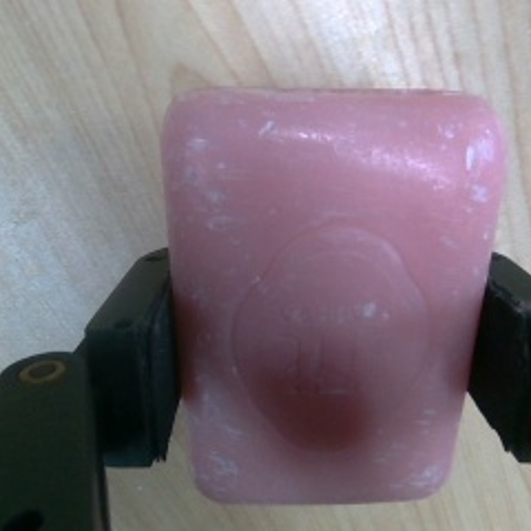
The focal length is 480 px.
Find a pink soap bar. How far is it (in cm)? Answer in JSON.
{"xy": [332, 186], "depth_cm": 6.3}
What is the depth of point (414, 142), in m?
0.06
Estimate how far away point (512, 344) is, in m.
0.07
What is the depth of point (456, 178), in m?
0.06
